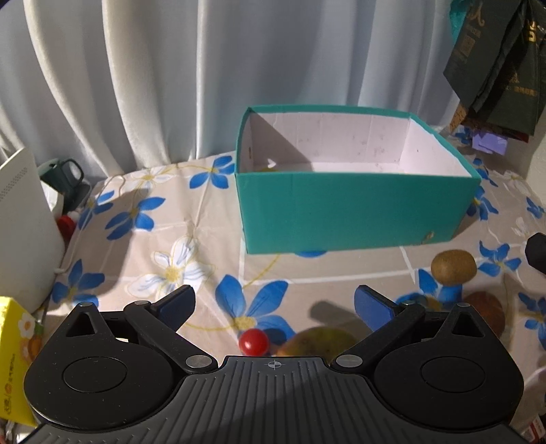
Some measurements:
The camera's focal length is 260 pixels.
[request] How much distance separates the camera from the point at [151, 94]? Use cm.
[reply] 34.4 cm
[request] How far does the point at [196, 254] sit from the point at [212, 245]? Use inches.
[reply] 1.0 in
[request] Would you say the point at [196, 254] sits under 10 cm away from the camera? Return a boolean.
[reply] false
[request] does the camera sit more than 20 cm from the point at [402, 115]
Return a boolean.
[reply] true
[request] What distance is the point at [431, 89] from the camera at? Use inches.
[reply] 18.9 in
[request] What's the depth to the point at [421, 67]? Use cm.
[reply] 42.9 cm
